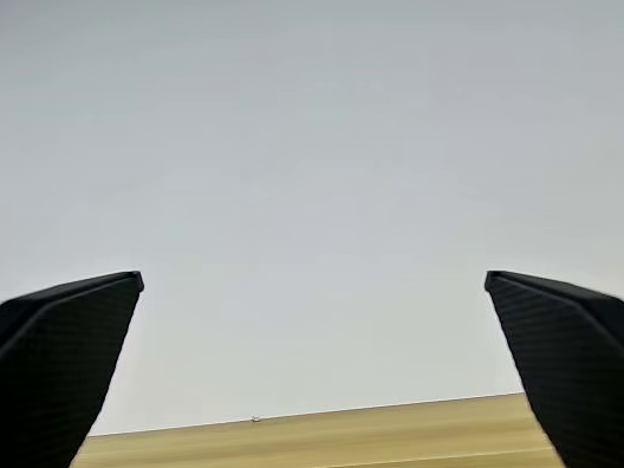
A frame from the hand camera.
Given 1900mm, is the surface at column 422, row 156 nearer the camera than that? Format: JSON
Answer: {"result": true}
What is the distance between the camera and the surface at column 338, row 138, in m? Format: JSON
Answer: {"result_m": 0.774}
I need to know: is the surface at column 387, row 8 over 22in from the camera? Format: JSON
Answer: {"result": true}
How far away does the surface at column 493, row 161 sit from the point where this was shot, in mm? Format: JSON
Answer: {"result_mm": 722}
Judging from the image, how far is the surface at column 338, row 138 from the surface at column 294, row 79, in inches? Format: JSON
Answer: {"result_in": 6.4}
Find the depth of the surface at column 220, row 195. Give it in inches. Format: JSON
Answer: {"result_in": 31.7}
